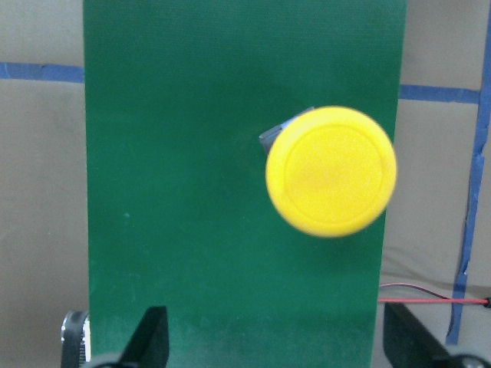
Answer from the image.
sideways + vertical offset from gripper axis to the yellow cap -> 0.8 inches to the right; 2.6 inches up.
